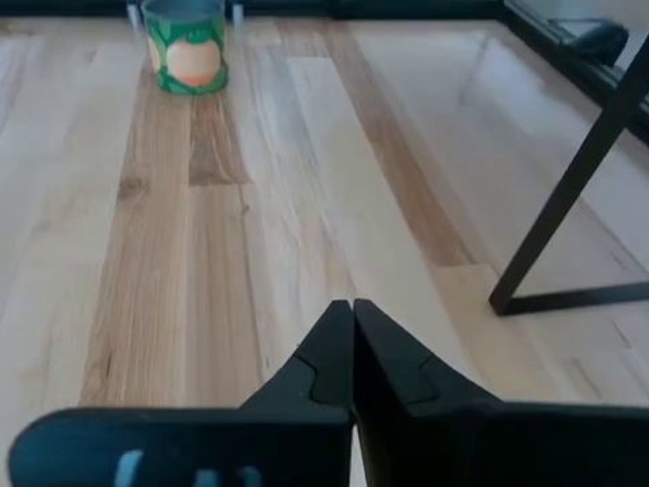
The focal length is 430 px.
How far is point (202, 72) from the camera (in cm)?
35.0
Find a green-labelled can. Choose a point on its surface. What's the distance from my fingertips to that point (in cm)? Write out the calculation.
Where the fingertips would meet: pixel (346, 319), depth ≈ 10.9 cm
Green-labelled can: pixel (185, 22), depth ≈ 32.4 cm
Ahead = object depth − fingertip depth = 32.4 − 10.9 = 21.5 cm
Right of the fingertips ≈ -10.0 cm
Down from the fingertips ≈ -18.7 cm
Total distance = √(ahead² + right² + down²) = √(21.5² + (-10.0)² + (-18.7)²) = 30.2 cm
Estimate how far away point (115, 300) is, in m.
0.219
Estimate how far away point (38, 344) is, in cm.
20.0
